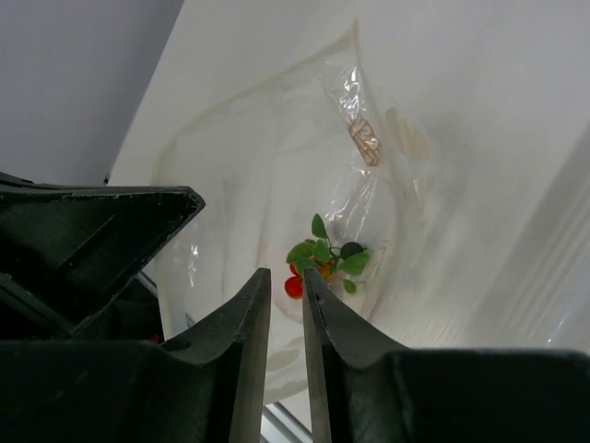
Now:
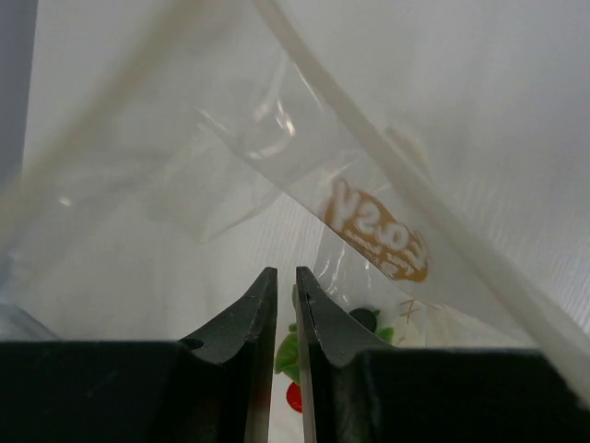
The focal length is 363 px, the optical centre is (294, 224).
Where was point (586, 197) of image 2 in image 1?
[487, 203]
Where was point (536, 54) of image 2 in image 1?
[474, 115]
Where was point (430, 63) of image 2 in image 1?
[414, 109]
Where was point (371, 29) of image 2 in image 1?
[384, 83]
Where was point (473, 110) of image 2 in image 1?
[433, 141]
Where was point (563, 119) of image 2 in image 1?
[482, 155]
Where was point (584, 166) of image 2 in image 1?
[489, 184]
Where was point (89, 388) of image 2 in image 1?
on the gripper
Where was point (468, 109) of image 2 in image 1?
[431, 140]
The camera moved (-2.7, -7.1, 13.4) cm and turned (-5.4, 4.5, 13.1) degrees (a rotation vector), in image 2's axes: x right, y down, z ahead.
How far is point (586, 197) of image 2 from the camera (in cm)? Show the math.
Same point in image 1: (487, 203)
Lens distortion: small
Corrected for the turn = (487, 203) rotated by (5.4, -4.5, -13.1) degrees = (441, 131)
Parallax in x = 441 − 586 = -145 px
Pixels from centre = 441 − 294 = 147 px
Depth = (focal length × move right − pixels from centre × move ahead) / parallax = (363 × (-2.7) − 147 × 13.4) / (-145) = (-980.1 − 1969.8) / (-145) = -2949.9 / (-145) = 20.3 cm
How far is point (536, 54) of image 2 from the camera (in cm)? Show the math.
Same point in image 1: (474, 115)
Lens distortion: small
Corrected for the turn = (474, 115) rotated by (5.4, -4.5, -13.1) degrees = (413, 45)
Parallax in x = 413 − 536 = -123 px
Pixels from centre = 413 − 294 = 119 px
Depth = (focal length × move right − pixels from centre × move ahead) / parallax = (363 × (-2.7) − 119 × 13.4) / (-123) = (-980.1 − 1594.6) / (-123) = -2574.7 / (-123) = 20.9 cm
